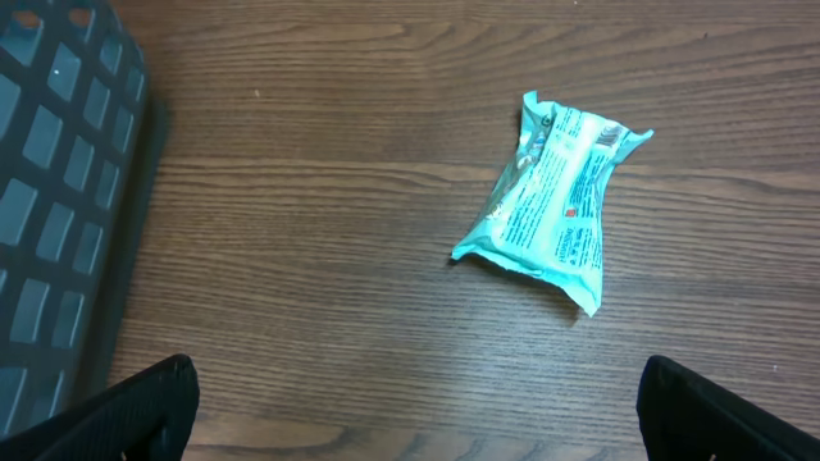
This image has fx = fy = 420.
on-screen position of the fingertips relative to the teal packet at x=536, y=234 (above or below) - below
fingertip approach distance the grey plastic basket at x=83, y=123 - 136 mm
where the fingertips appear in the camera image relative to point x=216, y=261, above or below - below
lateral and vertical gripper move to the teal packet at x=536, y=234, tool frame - 66 mm right, 26 mm down
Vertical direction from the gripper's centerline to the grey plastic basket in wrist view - up
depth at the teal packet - 220 mm
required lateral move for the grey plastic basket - left
